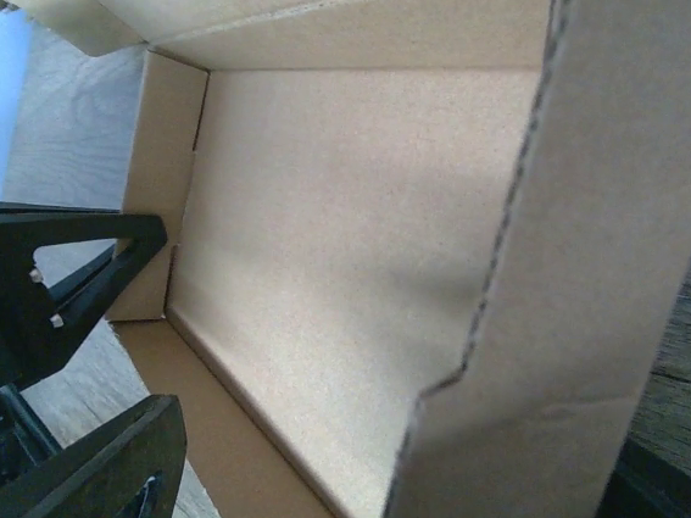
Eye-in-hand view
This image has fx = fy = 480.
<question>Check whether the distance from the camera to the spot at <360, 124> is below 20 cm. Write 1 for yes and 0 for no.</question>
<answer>1</answer>
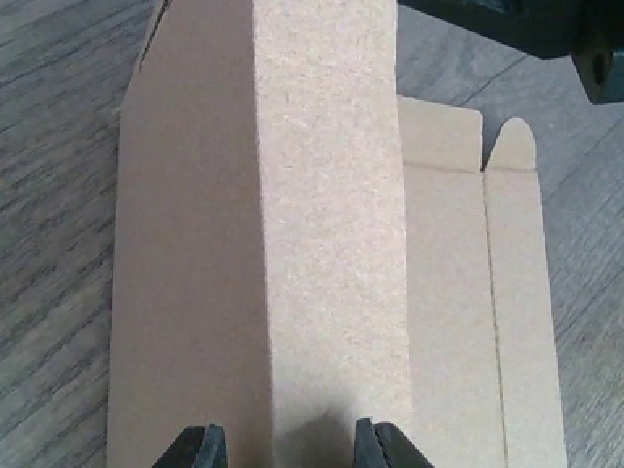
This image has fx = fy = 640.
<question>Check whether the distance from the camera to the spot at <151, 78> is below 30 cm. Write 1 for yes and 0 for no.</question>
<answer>1</answer>
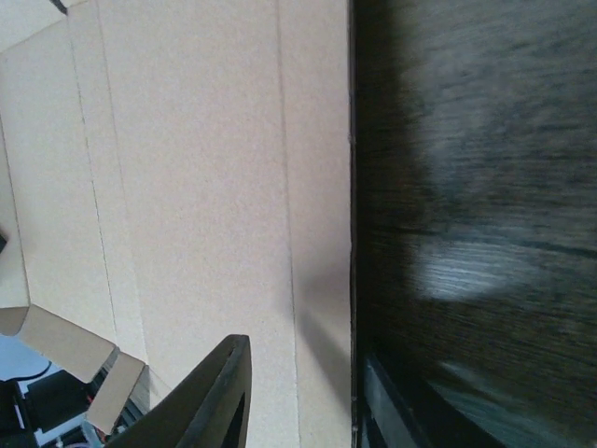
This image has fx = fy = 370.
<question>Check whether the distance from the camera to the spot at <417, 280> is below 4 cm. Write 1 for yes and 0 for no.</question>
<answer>0</answer>
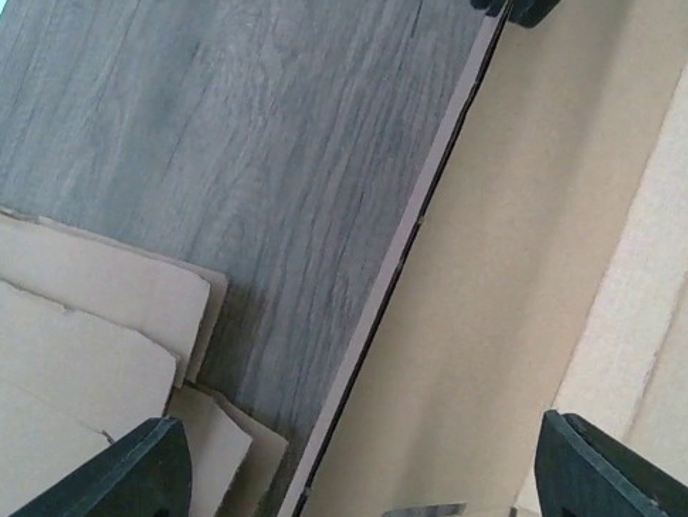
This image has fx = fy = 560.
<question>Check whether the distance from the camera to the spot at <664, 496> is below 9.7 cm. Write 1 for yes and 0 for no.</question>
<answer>1</answer>
